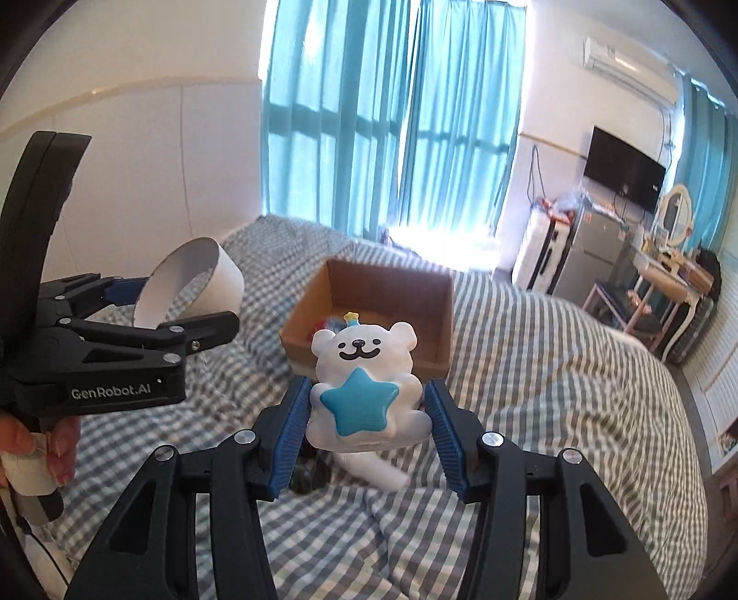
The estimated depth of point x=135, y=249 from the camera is 23.9 inches.
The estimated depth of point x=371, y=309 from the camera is 21.7 inches.
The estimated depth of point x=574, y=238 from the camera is 61.0 inches.
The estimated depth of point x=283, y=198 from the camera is 48.5 inches.
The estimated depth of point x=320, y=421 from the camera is 4.2 inches.
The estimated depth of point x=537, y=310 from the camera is 18.9 inches.
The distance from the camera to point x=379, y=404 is 4.0 inches.
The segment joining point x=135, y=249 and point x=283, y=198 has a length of 30.3 inches.
